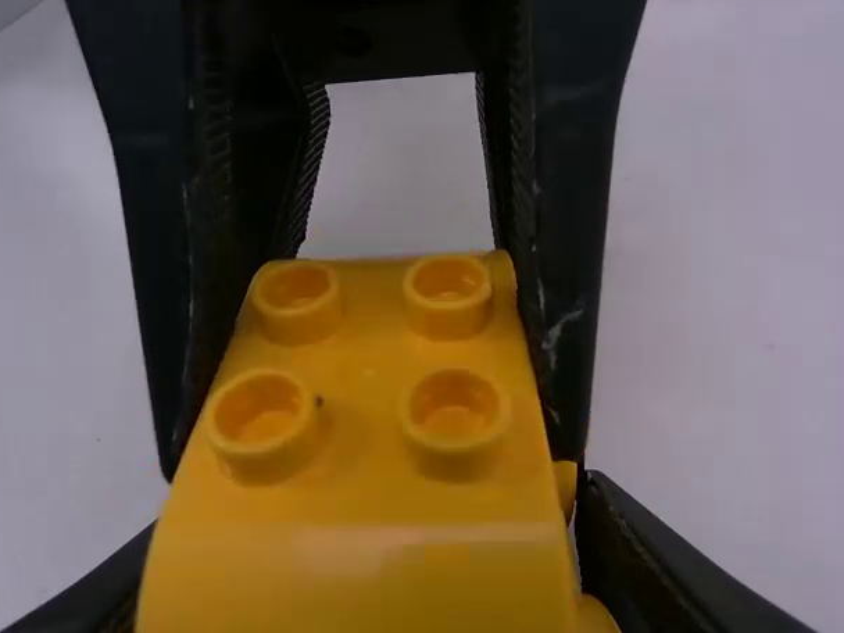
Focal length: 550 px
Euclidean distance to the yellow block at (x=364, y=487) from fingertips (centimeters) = 5
